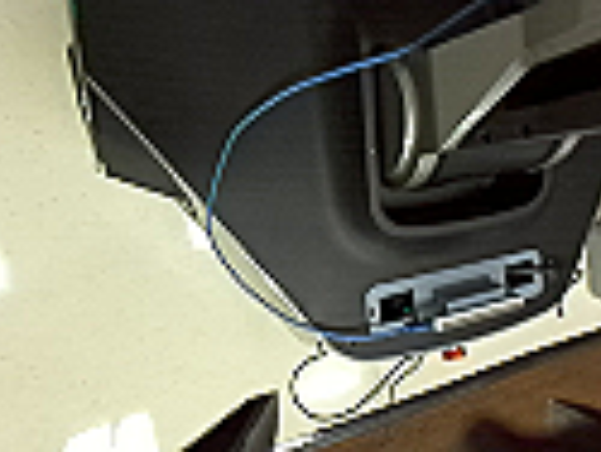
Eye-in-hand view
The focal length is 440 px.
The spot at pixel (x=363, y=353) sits 43.7 centimeters from the camera.
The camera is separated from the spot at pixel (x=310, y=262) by 41.7 centimeters.
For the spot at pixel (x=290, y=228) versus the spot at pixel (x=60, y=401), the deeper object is the spot at pixel (x=60, y=401).
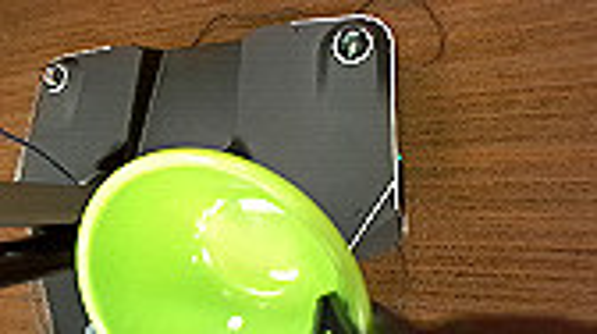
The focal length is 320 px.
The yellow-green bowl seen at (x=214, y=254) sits 16.4 centimeters from the camera.
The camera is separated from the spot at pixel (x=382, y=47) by 45.0 centimeters.
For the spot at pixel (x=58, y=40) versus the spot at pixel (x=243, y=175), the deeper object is the spot at pixel (x=58, y=40).
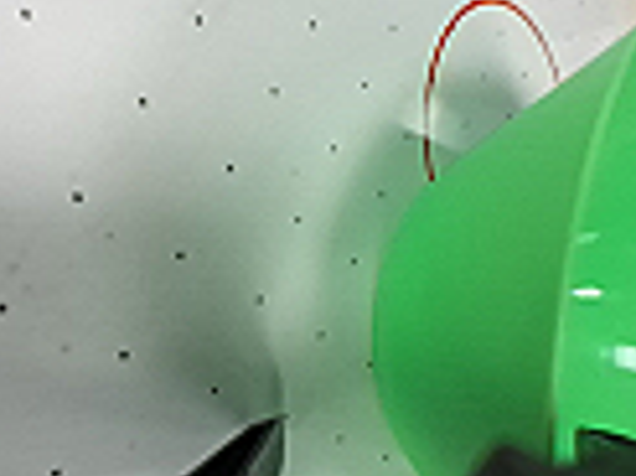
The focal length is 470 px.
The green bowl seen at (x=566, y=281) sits 8.0 centimeters from the camera.
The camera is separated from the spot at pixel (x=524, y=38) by 19.8 centimeters.
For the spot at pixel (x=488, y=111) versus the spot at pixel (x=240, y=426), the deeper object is the spot at pixel (x=488, y=111).
